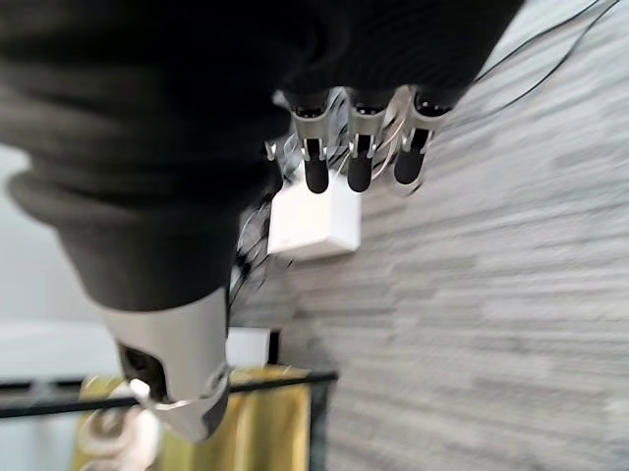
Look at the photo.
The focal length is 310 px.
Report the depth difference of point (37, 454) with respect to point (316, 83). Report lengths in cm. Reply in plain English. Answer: 55.7 centimeters more distance.
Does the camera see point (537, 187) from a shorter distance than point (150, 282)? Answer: No.
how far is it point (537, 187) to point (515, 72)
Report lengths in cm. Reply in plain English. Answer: Around 30.0 centimeters, point to point.
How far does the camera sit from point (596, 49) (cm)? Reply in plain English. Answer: Approximately 60.6 centimeters.
